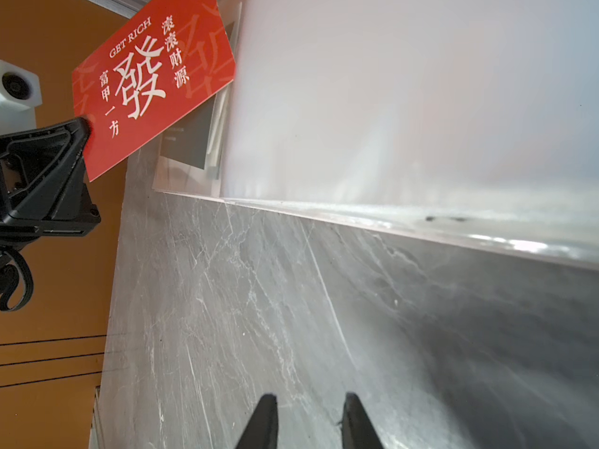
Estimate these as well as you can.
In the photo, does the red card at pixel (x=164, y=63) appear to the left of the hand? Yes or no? Yes
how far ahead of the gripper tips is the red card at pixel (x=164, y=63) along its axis ~18.0 cm
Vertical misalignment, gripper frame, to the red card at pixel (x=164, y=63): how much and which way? Up by 8.5 cm
